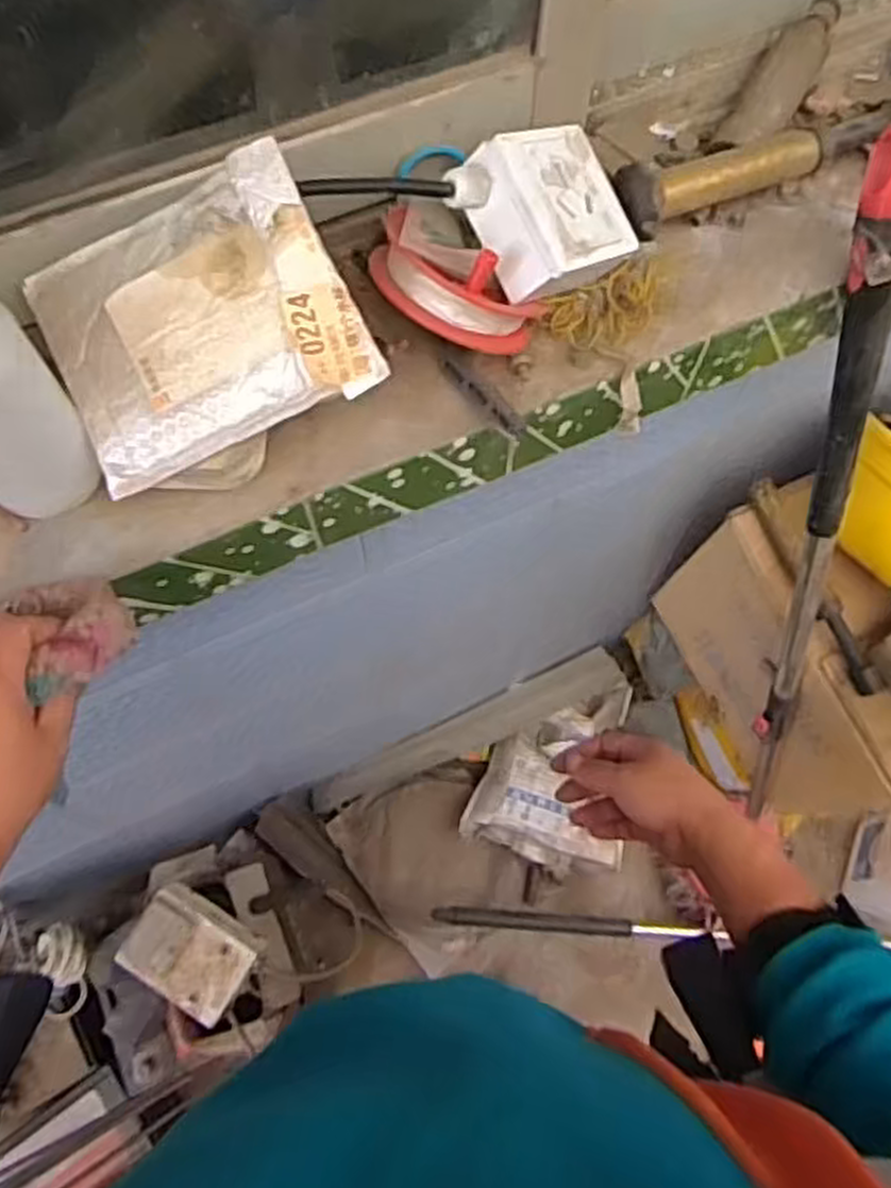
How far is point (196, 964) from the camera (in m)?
0.931
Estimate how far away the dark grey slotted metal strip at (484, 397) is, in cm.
54.4
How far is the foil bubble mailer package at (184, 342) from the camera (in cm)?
48.7
